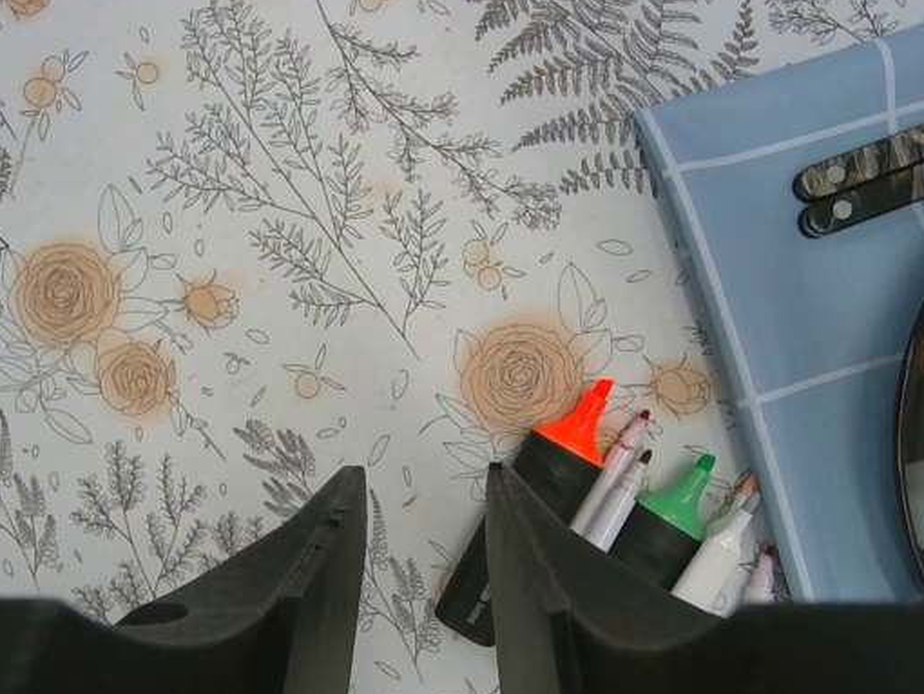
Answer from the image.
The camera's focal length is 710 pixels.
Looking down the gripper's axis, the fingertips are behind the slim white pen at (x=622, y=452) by 0.060 metres.
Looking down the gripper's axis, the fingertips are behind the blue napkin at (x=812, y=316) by 0.096 metres.
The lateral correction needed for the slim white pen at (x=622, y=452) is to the right.
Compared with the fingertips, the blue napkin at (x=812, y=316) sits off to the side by 0.132 metres right.
